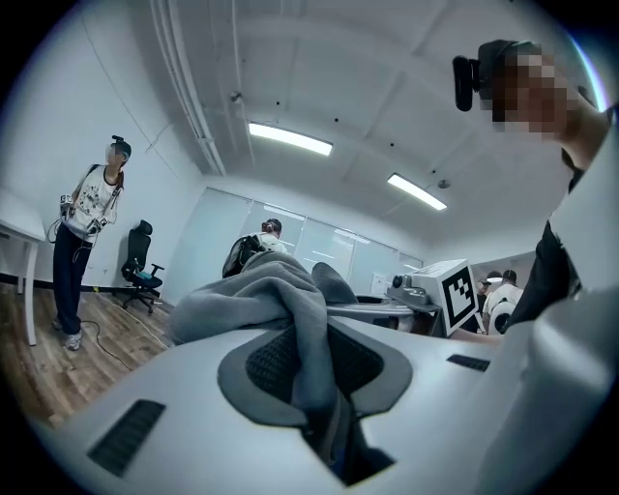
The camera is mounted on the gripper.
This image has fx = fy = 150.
Operator: Give me the range from the camera to the point at x=265, y=137. Use metres. Just the number.
Robot: 2.4
Operator: Estimate how far the point at x=230, y=163 lies from the point at x=309, y=220 in the physical scene. Use metres. Just the number.
Robot: 2.1
Operator: Please identify which of the point at x=345, y=263 and the point at x=415, y=233 is nearest the camera.
Robot: point at x=345, y=263
Operator: please estimate depth for the point at x=230, y=163
Use metres. Just the number.
Robot: 2.6
Operator: From the camera, how far is the point at x=406, y=242? Use metres. Just the number.
Robot: 3.0
Operator: Judge whether the point at x=309, y=220 lies more than 4 m away from the camera. Yes or no?
Robot: no
